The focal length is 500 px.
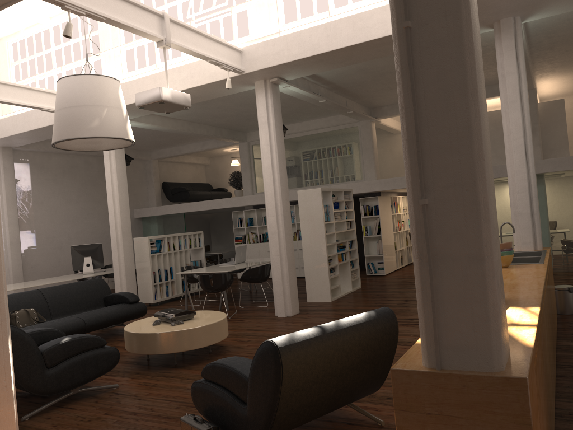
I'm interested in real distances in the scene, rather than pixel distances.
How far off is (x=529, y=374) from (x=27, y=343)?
17.5 feet

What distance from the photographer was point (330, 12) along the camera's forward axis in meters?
9.02

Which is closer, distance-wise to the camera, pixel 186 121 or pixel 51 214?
pixel 186 121

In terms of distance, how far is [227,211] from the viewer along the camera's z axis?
2326 cm

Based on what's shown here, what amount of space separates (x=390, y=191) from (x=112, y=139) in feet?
33.2

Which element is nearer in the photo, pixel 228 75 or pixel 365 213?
pixel 228 75

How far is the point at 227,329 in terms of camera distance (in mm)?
8001

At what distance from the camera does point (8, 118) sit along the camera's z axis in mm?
13549

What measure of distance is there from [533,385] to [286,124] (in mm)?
15193

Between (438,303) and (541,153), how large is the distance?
12837mm

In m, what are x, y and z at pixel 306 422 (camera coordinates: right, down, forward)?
(0.17, 1.77, 4.24)

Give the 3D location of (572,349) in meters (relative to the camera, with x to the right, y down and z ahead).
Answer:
(3.74, 1.76, 6.51)

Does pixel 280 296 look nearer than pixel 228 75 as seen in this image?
No

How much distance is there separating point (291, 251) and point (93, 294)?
4261 millimetres

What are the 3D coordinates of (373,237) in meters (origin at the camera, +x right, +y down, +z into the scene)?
(2.79, 0.73, 15.93)

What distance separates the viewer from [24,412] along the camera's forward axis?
19.7 ft

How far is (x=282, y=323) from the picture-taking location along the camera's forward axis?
975cm

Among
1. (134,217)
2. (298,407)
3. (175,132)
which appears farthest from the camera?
(134,217)

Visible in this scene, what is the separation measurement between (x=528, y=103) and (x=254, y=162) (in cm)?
1146

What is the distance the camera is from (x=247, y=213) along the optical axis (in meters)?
18.0

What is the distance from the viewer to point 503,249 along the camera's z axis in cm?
628

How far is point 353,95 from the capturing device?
13.9m

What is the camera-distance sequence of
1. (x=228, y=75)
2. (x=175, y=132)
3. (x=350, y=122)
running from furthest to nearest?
(x=350, y=122)
(x=175, y=132)
(x=228, y=75)
